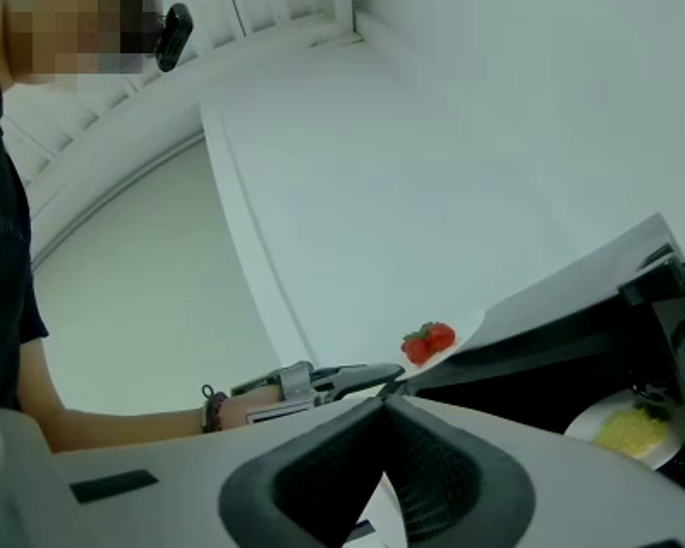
camera-nearest of the spot at pixel (303, 42) and the spot at pixel (170, 356): The spot at pixel (170, 356)
deeper object, the spot at pixel (217, 219) vs the spot at pixel (575, 158): The spot at pixel (217, 219)
distance camera to the spot at pixel (208, 334): 103.6 centimeters
distance camera to the spot at pixel (330, 71): 119.0 centimeters
